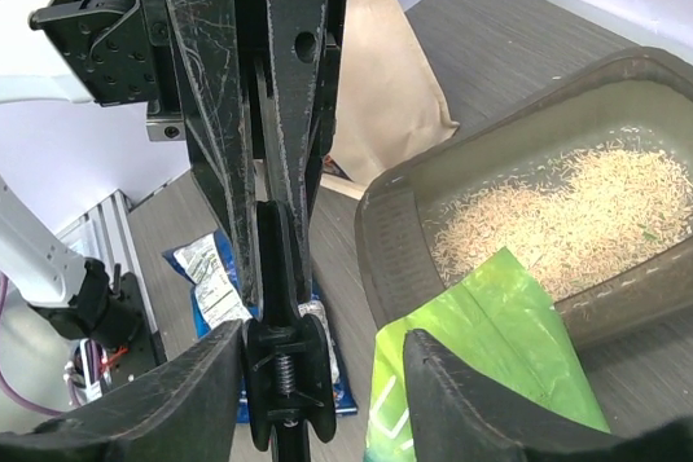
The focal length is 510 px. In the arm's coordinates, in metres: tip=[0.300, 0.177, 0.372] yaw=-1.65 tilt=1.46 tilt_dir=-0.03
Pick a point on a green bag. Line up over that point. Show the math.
Green bag: at (495, 319)
Spot straight below the gripper: (322, 333)
Gap right in the picture ≈ 0.042 m
Gap up in the picture ≈ 0.081 m
Picture right, in the arm's axes = (cos(yaw), sin(yaw)) = (cos(-1.65), sin(-1.65)) = (-0.079, -0.997)
Picture up, in the arm's axes = (-sin(yaw), cos(yaw)) = (0.997, -0.079)
Move = gap right × picture right + gap up × picture up = 0.042 × (-0.079, -0.997) + 0.081 × (0.997, -0.079) = (0.077, -0.048) m
New position = tip + move = (0.300, 0.177) + (0.077, -0.048) = (0.377, 0.129) m
Distance to move = √(0.077² + (-0.048)²) = 0.091 m
Lined up before the move (within 0.02 m)? 0.091 ≥ 0.02, so no
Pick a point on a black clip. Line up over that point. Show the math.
Black clip: at (285, 343)
Spot straight below the gripper: (322, 333)
Gap right in the picture ≈ -0.009 m
Gap up in the picture ≈ -0.005 m
Picture right, in the arm's axes = (cos(yaw), sin(yaw)) = (cos(-1.65), sin(-1.65)) = (-0.079, -0.997)
Picture up, in the arm's axes = (-sin(yaw), cos(yaw)) = (0.997, -0.079)
Move = gap right × picture right + gap up × picture up = -0.009 × (-0.079, -0.997) + (-0.005) × (0.997, -0.079) = (-0.004, 0.009) m
New position = tip + move = (0.300, 0.177) + (-0.004, 0.009) = (0.296, 0.186) m
Distance to move = √((-0.004)² + 0.009²) = 0.010 m
Lined up before the move (within 0.02 m)? 0.010 < 0.02, so yes
